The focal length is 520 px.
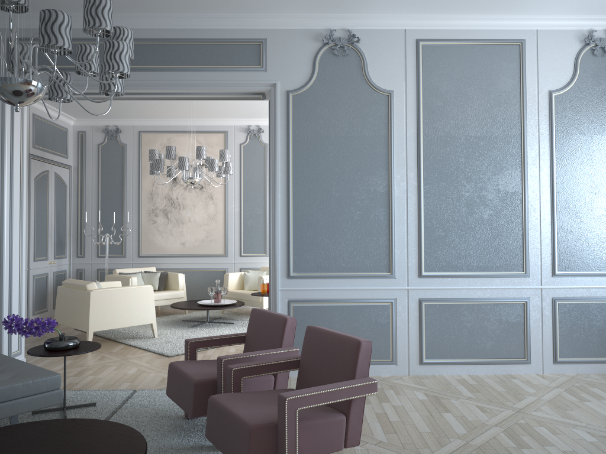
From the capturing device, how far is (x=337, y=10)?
3.92 m

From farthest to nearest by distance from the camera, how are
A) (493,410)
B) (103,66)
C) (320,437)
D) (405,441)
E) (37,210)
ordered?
(37,210) > (493,410) > (405,441) > (103,66) > (320,437)

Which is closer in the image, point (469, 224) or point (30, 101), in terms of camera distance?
point (30, 101)

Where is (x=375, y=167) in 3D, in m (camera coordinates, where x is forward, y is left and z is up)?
(4.03, -0.56, 0.39)

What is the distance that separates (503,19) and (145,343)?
14.0 ft

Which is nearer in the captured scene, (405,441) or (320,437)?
(320,437)

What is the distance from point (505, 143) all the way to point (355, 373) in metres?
2.58

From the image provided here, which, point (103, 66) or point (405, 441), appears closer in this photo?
point (103, 66)

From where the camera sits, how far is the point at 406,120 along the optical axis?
405 cm

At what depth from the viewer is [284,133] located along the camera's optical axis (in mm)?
4020

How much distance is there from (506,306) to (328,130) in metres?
1.92

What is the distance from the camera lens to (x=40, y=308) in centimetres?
665

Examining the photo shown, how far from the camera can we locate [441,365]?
13.1 ft

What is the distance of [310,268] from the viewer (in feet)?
13.1

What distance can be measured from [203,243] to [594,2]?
556 centimetres

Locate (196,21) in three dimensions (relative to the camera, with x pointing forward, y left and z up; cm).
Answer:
(402, 81, 150)

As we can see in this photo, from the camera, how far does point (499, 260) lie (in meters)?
4.02

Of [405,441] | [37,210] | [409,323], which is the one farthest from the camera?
[37,210]

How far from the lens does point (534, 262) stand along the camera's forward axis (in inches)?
159

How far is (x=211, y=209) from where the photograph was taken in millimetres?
7626

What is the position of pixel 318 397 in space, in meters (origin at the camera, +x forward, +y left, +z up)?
(2.06, -0.06, -0.71)

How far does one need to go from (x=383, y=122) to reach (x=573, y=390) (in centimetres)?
232

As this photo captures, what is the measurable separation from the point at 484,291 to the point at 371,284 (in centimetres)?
86
